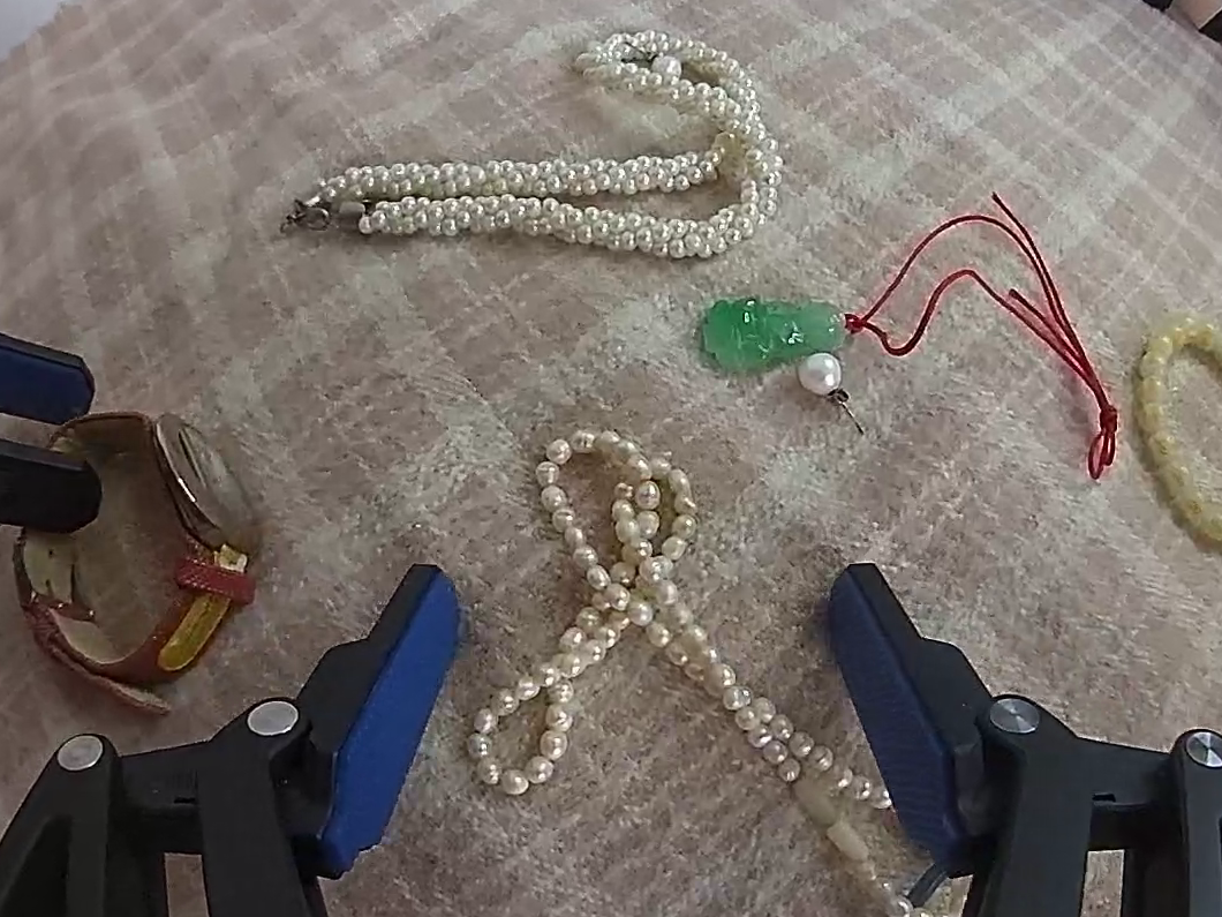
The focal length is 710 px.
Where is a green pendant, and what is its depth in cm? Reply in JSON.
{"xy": [745, 331], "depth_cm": 14.4}
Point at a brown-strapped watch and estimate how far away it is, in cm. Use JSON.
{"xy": [212, 509], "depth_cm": 11.2}
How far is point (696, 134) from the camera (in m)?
0.176
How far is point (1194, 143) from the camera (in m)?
0.191
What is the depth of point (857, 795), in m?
0.099
